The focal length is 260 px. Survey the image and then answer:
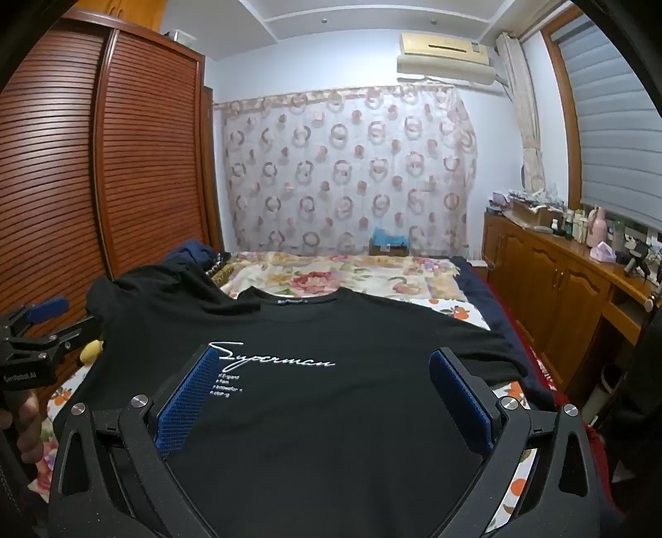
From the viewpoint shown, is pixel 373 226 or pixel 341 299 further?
pixel 373 226

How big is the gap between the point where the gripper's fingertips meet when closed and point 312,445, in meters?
0.157

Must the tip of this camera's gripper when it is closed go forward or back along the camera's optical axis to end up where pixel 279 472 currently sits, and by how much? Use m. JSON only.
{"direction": "forward", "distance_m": 0.052}

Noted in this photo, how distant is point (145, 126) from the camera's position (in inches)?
31.49

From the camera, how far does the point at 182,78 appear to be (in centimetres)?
92.3

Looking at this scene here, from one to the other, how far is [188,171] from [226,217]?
3.953 ft

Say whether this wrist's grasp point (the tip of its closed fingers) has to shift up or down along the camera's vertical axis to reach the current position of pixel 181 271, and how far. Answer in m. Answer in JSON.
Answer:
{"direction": "up", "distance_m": 0.041}

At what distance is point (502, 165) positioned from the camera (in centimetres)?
171.1

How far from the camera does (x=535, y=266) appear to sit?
1.175 m

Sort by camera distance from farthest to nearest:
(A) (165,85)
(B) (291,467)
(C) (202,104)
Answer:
(C) (202,104) → (A) (165,85) → (B) (291,467)

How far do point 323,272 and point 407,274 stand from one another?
459mm

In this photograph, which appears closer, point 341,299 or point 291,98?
point 341,299

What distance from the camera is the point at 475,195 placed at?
6.164 feet

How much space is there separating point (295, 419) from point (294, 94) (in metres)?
2.361

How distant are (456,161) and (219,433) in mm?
2279

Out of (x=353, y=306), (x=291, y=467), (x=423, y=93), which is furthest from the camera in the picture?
(x=423, y=93)

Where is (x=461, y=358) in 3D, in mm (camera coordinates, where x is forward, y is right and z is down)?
(303, 190, 117)

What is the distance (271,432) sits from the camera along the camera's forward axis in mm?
228

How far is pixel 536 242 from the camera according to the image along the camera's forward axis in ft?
3.762

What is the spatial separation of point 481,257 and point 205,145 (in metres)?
2.387

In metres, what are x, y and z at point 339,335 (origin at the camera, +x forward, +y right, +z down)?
(0.393, 0.026, 0.096)

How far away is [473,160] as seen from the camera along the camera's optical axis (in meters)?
1.753

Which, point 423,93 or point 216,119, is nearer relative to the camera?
point 423,93

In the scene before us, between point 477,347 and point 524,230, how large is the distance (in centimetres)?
151.4

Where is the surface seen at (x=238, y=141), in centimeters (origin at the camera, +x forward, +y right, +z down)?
(205.3, -78.6, -123.0)

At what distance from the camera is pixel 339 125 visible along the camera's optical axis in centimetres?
189.2

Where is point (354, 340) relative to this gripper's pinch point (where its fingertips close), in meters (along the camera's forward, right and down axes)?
(0.245, 0.046, 0.064)
